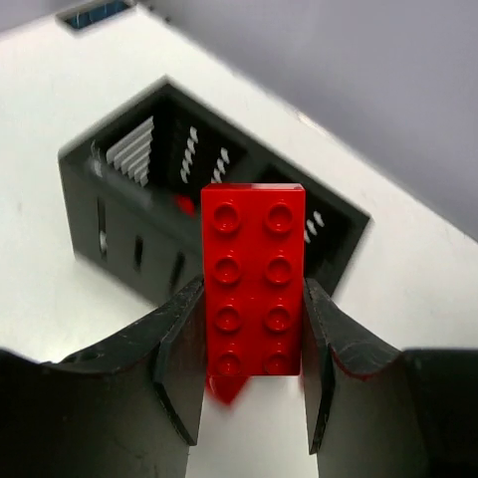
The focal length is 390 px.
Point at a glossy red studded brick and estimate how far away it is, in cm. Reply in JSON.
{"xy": [252, 221], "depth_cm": 12.0}
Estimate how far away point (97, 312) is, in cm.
32.0
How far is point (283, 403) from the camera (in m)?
0.333
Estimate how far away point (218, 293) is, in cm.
12.6
